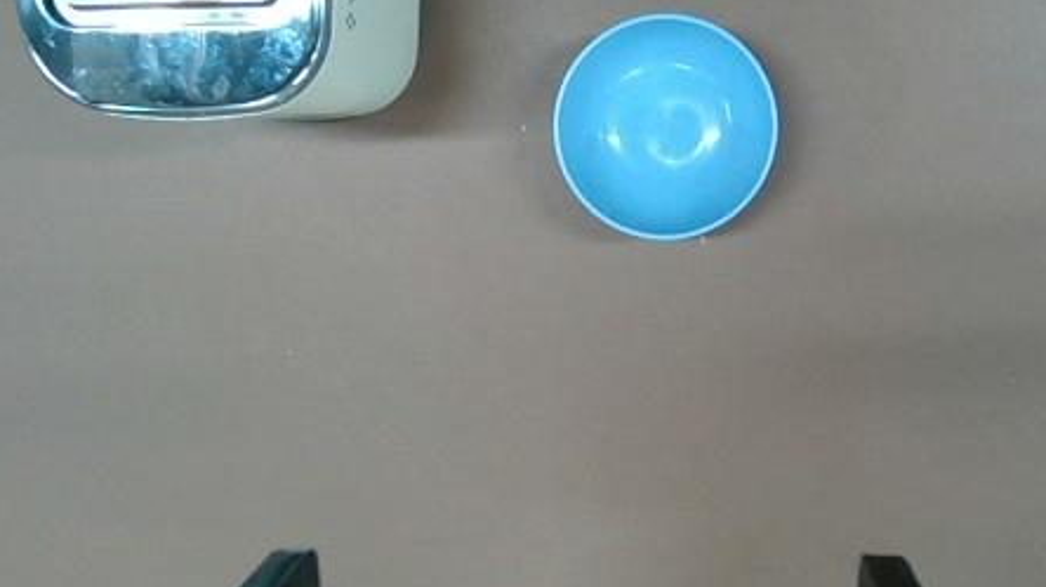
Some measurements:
the blue bowl seen at [667, 119] width estimate (millimeters): 136
depth of the blue bowl seen at [667, 119] (millimeters): 585
